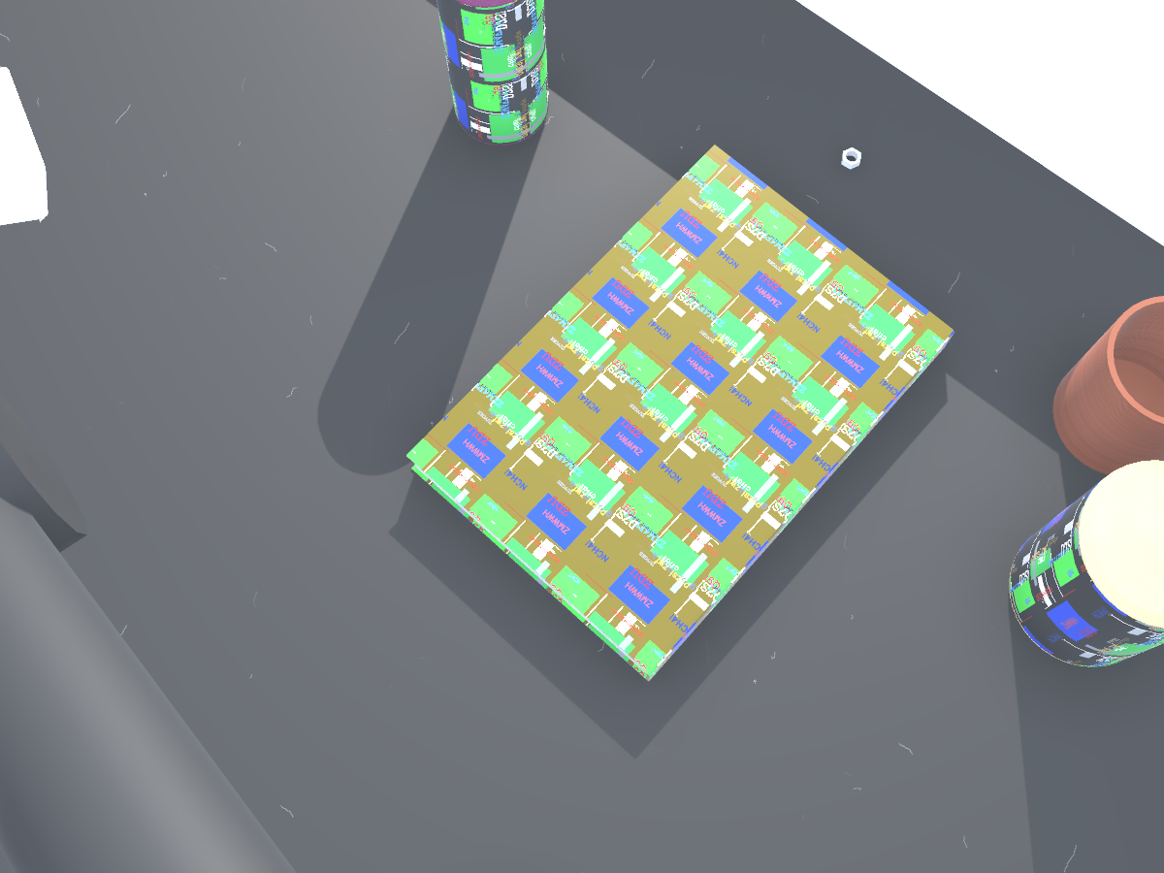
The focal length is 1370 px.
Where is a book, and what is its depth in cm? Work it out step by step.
Location: (679, 407)
Endpoints: (525, 570), (826, 232)
Apparent size = √((826 − 525)² + (570 − 232)²) = 453 px
Physical size ≈ 24.0 cm
Distance = focal length × physical size / apparent size = 1370 × 24.0 / 453 = 72.6 cm
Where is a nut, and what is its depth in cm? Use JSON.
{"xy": [853, 153], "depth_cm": 75.9}
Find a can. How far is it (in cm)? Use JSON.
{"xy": [1097, 572], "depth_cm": 57.6}
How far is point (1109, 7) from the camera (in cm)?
105.1
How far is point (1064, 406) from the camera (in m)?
0.696
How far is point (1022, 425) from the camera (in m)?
0.711
